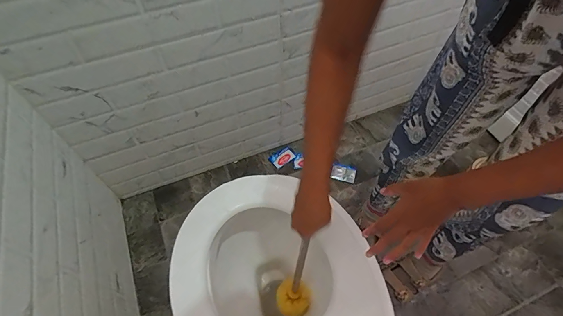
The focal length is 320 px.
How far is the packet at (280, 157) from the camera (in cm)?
121.7
